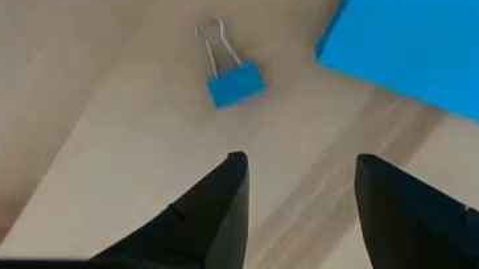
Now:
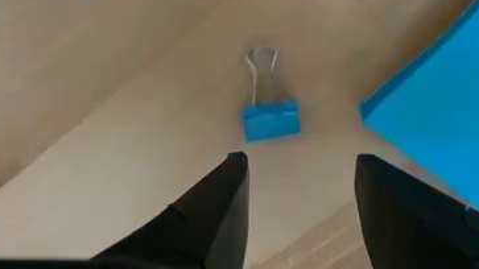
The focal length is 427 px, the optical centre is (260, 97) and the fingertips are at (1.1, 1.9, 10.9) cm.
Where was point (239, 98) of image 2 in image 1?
[200, 69]
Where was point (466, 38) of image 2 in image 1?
out of view
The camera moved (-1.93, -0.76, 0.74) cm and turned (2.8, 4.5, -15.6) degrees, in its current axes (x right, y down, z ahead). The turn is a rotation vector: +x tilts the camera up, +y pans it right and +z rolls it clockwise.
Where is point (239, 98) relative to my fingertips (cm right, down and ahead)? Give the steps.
In image 1: (200, 69)
Lens distortion: small
Without the rotation = (200, 69) rotated by (-2.8, -4.5, 15.6) degrees = (173, 70)
Shift in x = 173 - 239 = -66 px
Pixels from centre = 173 - 260 = -87 px
Depth = (focal length * move right - pixels from centre * move ahead) / shift = (427 * (-1.93) - (-87) * 0.74) / (-66) = (-824.11 - (-64.38)) / (-66) = -759.73 / (-66) = 11.5 cm
Right of the camera = (x - centre x) * depth / focal length = (239 - 260) * 11.5 / 427 = -0.6 cm
Down from the camera = (y - centre y) * depth / focal length = (98 - 97) * 11.5 / 427 = 0.0 cm
From the fingertips = (right, down, depth) - fingertips = (-0.6, 0.0, 11.5) - (1.1, 1.9, 10.9) = (-1.7, -1.9, 0.6) cm
Between the fingers? maybe
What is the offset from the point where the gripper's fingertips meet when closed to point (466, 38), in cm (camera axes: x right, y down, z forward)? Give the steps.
In image 1: out of view, so can't triangulate
Estimated depth: about 10.5 cm
Right of the camera = (x - centre x) * depth / focal length = (466 - 260) * 10.5 / 427 = 5.1 cm
Down from the camera = (y - centre y) * depth / focal length = (38 - 97) * 10.5 / 427 = -1.5 cm
From the fingertips = (right, down, depth) - fingertips = (5.1, -1.5, 10.5) - (1.1, 1.9, 10.9) = (4.0, -3.4, -0.4) cm
Between the fingers? no
